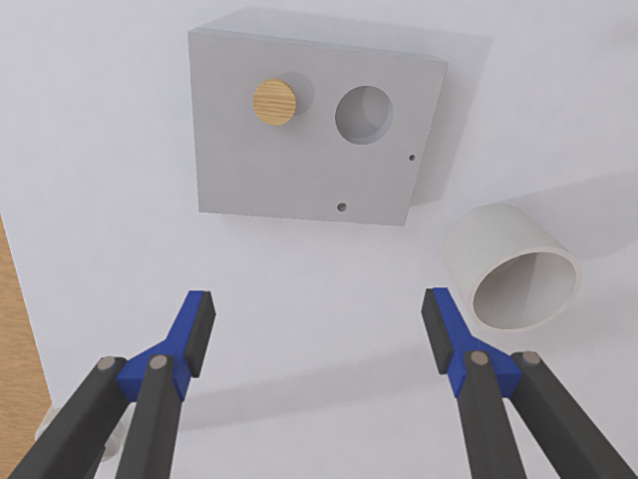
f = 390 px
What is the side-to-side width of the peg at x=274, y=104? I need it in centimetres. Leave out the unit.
2.6

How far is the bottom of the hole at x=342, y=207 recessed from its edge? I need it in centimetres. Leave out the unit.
0.6

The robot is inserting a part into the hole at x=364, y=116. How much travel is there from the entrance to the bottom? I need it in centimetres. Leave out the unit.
1.4

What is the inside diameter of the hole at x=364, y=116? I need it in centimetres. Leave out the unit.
3.8

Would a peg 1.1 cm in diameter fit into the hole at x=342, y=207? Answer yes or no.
No

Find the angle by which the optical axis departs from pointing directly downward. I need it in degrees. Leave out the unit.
33

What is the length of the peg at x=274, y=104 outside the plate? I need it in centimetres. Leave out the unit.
0.9

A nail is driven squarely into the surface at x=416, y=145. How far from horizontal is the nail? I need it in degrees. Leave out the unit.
90

